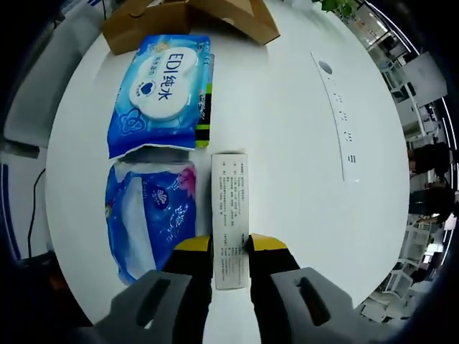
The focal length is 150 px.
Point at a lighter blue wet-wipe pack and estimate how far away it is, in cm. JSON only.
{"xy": [158, 110], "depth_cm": 12.9}
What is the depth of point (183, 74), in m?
0.137
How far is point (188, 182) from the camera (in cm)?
12.5
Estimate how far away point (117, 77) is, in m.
0.163
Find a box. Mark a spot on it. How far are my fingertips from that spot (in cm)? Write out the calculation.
Where the fingertips would meet: at (242, 230), depth ≈ 12.8 cm
Box: at (230, 182), depth ≈ 12.4 cm
Forward = object depth - fingertip depth = 12.4 - 12.8 = -0.4 cm
Right of the fingertips ≈ -1.1 cm
Down from the fingertips ≈ -4.5 cm
Total distance = sqrt(forward^2 + right^2 + down^2) = sqrt((-0.4)^2 + (-1.1)^2 + (-4.5)^2) = 4.6 cm
